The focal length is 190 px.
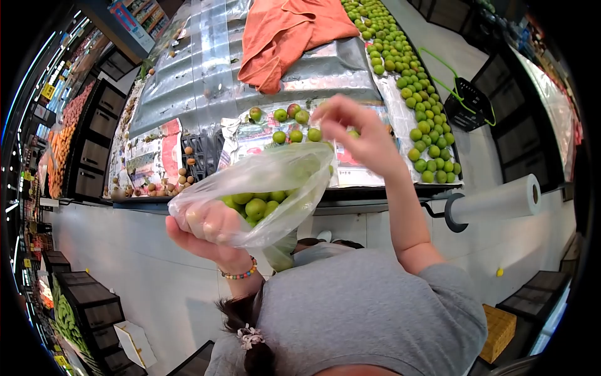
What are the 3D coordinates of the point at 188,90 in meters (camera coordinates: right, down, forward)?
(-0.376, -0.342, 0.533)

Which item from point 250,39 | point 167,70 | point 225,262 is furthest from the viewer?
point 167,70

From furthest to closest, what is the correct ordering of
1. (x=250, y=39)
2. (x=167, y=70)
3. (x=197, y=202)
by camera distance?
(x=167, y=70), (x=250, y=39), (x=197, y=202)

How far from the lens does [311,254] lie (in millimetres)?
447

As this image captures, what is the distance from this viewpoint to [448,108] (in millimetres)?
1298

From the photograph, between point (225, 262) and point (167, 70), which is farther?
point (167, 70)

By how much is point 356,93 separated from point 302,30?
10.02 inches

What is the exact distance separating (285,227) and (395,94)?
1.836 ft

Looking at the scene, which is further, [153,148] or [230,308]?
[153,148]

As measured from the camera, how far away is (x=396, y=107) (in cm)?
50.3

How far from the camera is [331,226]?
1450 millimetres

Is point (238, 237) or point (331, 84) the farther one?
point (331, 84)

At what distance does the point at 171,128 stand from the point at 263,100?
1.198 ft

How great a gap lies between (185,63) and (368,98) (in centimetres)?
63.9

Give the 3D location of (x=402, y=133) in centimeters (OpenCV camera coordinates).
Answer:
(31.4, -16.2, 48.8)

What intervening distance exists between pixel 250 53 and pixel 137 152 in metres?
0.605

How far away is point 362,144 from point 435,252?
23.0 cm

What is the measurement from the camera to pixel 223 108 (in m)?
0.534

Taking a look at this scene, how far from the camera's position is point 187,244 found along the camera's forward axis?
186 mm

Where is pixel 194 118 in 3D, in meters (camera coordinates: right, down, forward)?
(-0.348, -0.236, 0.562)

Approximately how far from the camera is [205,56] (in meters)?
0.474

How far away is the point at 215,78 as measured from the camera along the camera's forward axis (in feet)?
1.645

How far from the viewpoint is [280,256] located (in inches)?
13.53
